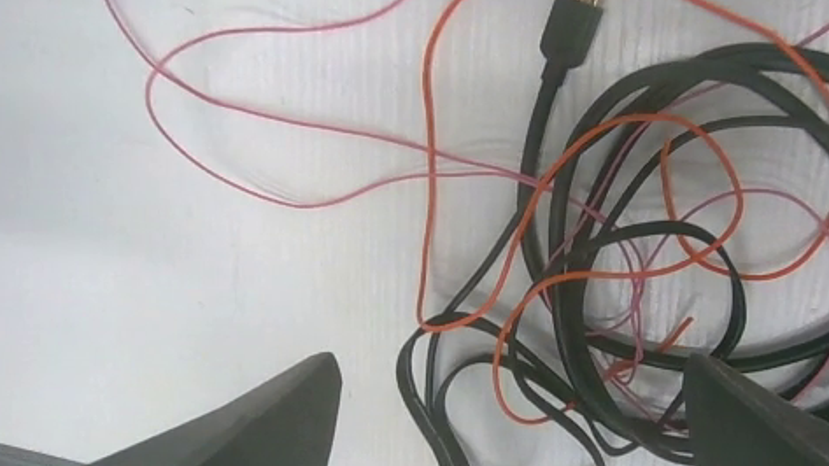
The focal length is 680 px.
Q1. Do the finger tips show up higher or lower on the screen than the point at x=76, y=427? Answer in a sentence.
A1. In the picture, the finger tips appear higher than the point at x=76, y=427.

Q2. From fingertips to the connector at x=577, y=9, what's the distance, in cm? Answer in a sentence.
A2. The gap from the gripper tips to the connector at x=577, y=9 is around 13.1 cm.

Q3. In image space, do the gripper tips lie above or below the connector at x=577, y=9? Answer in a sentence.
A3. The gripper tips appear below the connector at x=577, y=9 in the picture.

